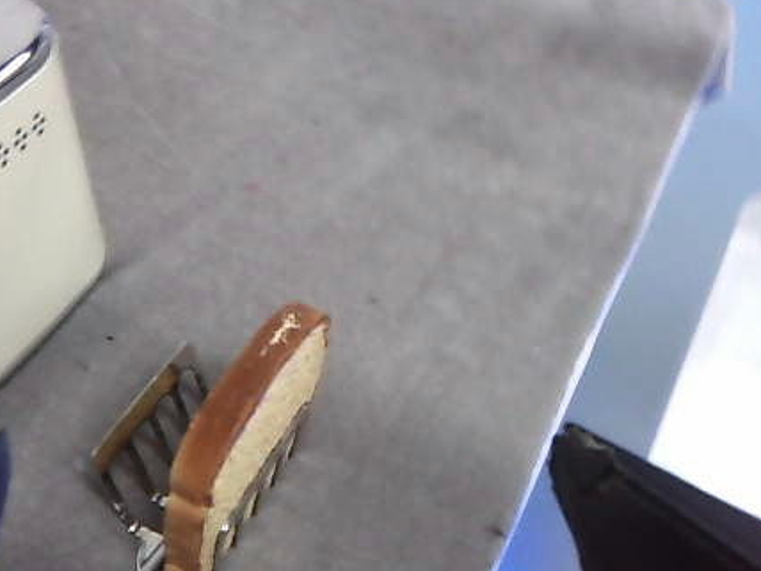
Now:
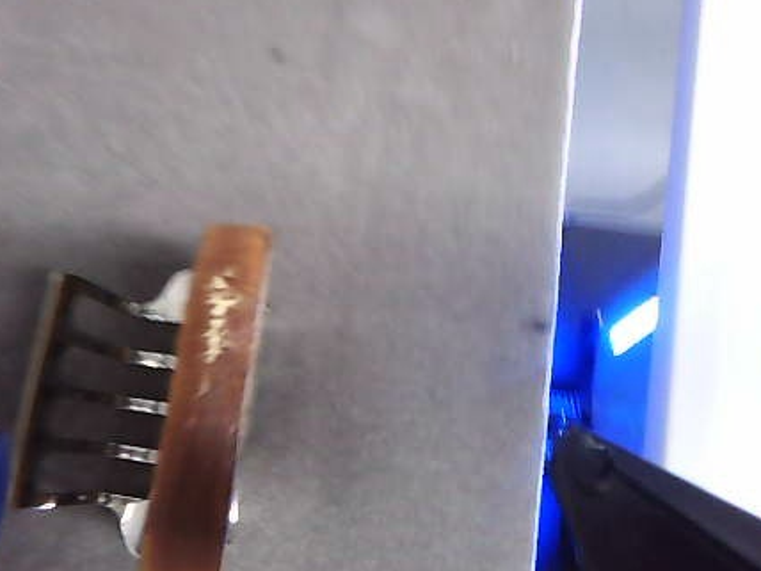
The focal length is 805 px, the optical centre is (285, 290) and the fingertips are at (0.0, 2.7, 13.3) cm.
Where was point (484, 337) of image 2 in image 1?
[453, 524]
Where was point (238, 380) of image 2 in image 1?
[267, 376]
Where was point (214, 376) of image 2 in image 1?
[257, 364]
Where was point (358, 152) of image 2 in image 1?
[405, 373]
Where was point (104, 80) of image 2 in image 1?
[255, 278]
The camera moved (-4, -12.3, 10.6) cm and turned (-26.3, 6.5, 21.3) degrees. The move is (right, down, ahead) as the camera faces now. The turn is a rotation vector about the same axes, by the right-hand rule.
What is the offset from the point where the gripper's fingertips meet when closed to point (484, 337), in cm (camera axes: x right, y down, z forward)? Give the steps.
Same point in image 1: (453, 524)
Lens distortion: small
Without the rotation = (453, 524) rotated by (26.3, -6.5, -21.3) degrees = (362, 96)
Shift in y = 96 − 337 = -241 px
Pixels from centre = 96 − 290 = -194 px
Depth = (focal length × move down − pixels from centre × move ahead) ÷ shift = (805 × (-12.3) − (-194) × 10.6) ÷ (-241) = (-9901.5 − (-2056.4)) ÷ (-241) = -7845.1 ÷ (-241) = 32.6 cm
Right of the camera = (x − centre x) × depth ÷ focal length = (484 − 285) × 32.6 ÷ 805 = 8.1 cm
Down from the camera = (y − centre y) × depth ÷ focal length = (337 − 290) × 32.6 ÷ 805 = 1.9 cm
Offset = (right, down, depth) − fingertips = (8.1, 1.9, 32.6) − (0.0, 2.7, 13.3) = (8.1, -0.8, 19.3) cm
Would the fingertips close on that exact spot? no
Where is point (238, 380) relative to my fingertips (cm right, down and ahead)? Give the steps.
Same point in image 1: (267, 376)
Lens distortion: small
Without the rotation = (267, 376) rotated by (26.3, -6.5, -21.3) degrees = (135, 21)
Shift in y = 21 − 380 = -359 px
Pixels from centre = 21 − 290 = -269 px
Depth = (focal length × move down − pixels from centre × move ahead) ÷ shift = (805 × (-12.3) − (-269) × 10.6) ÷ (-359) = (-9901.5 − (-2851.4)) ÷ (-359) = -7050.1 ÷ (-359) = 19.6 cm
Right of the camera = (x − centre x) × depth ÷ focal length = (238 − 285) × 19.6 ÷ 805 = -1.1 cm
Down from the camera = (y − centre y) × depth ÷ focal length = (380 − 290) × 19.6 ÷ 805 = 2.2 cm
Offset = (right, down, depth) − fingertips = (-1.1, 2.2, 19.6) − (0.0, 2.7, 13.3) = (-1.1, -0.5, 6.3) cm
Would the fingertips close on that exact spot? no
